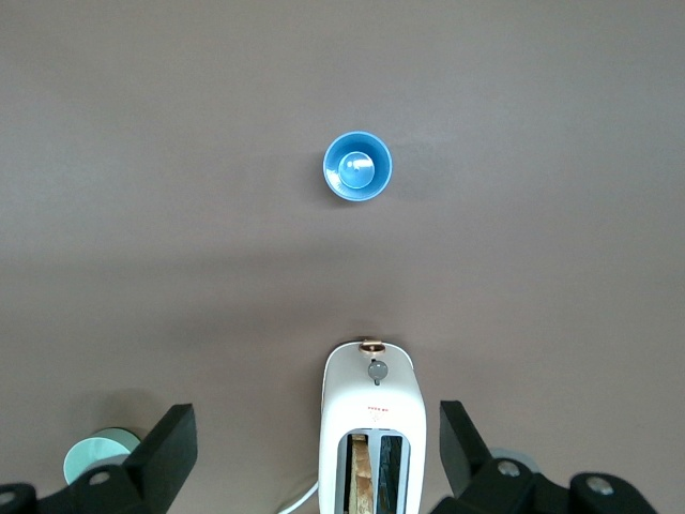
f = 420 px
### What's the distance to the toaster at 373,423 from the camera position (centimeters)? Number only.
50.7

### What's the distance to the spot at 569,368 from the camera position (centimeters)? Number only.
64.9

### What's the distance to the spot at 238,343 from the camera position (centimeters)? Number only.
65.5

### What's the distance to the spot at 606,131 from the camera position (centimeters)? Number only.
58.6

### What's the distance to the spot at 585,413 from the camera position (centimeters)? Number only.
66.2

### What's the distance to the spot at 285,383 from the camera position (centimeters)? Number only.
66.5

